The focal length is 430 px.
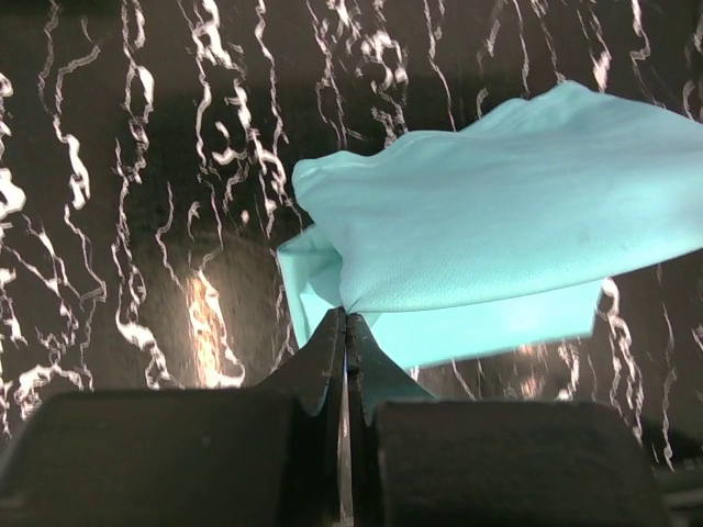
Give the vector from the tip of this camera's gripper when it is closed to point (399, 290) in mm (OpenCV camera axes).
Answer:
(18, -11, 2)

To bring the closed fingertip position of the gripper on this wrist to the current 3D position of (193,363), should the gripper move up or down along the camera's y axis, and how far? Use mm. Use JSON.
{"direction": "down", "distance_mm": 56}

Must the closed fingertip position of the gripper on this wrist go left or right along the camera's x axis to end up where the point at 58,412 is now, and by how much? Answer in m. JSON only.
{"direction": "left", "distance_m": 0.021}

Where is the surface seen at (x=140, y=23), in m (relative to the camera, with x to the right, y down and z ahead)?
(-0.159, -0.182, 0.315)

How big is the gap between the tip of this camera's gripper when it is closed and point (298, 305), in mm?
186

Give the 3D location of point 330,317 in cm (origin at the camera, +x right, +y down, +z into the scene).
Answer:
(-0.7, 1.6, 13.5)

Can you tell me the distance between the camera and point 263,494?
1.32 inches

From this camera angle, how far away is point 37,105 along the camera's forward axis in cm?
30.9

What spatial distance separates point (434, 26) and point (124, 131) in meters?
0.255

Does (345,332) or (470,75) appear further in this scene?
(470,75)

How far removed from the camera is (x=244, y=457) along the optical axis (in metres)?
0.031

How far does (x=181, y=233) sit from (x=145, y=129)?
0.270 ft

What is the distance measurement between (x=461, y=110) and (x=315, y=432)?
34.9 centimetres

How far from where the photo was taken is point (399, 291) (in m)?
0.151

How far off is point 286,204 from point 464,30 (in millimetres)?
203

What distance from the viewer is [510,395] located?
0.364 metres

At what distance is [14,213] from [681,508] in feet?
2.015

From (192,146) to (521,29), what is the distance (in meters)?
0.283

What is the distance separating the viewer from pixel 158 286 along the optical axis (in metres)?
0.325

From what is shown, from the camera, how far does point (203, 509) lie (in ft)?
0.093

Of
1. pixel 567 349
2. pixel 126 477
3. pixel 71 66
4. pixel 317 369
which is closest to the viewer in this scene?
pixel 126 477

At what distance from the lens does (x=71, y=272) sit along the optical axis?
0.317 m

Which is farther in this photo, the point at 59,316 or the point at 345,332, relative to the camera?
the point at 59,316

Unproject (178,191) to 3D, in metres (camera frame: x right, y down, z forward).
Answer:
(-0.133, -0.058, 0.324)

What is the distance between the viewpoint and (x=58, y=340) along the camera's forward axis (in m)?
0.318

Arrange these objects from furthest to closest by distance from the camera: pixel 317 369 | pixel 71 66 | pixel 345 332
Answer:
1. pixel 71 66
2. pixel 345 332
3. pixel 317 369
